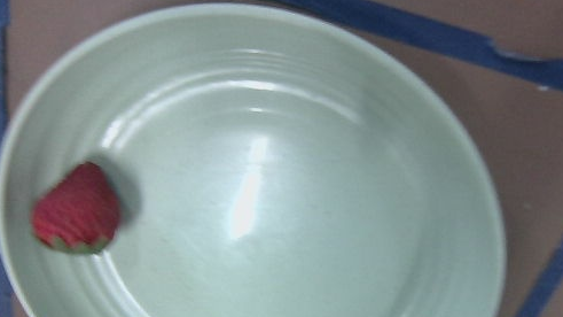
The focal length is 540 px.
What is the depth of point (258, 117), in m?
0.192
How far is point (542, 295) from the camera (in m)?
0.226
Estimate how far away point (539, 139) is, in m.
0.193
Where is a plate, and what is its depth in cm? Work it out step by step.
Pixel: (311, 234)
Edges: (3, 146), (498, 302)
Apparent size = √((498 - 3)² + (302 - 146)²) = 519 px
Actual size ≈ 18.7 cm
Depth = focal length × actual size / apparent size = 540 × 18.7 / 519 = 19.5 cm
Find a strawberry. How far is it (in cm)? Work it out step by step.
Pixel: (77, 217)
Edges: (47, 245), (110, 189)
Apparent size = √((110 - 47)² + (245 - 189)²) = 84 px
Actual size ≈ 3.2 cm
Depth = focal length × actual size / apparent size = 540 × 3.2 / 84 = 20.6 cm
